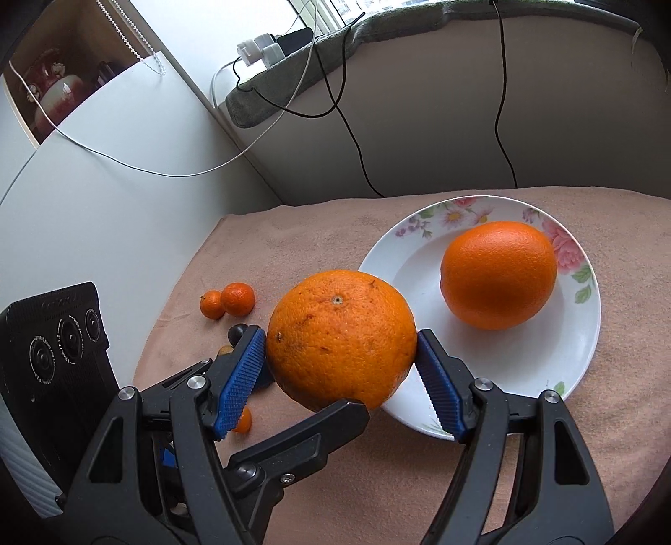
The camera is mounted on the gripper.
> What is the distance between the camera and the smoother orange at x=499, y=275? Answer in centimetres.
11.2 centimetres.
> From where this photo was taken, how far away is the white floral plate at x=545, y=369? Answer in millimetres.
103 millimetres.
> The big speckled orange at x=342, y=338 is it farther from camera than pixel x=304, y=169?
No.
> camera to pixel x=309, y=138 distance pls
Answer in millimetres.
411 millimetres.
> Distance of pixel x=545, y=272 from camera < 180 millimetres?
Yes.
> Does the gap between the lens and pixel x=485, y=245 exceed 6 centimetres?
Yes.
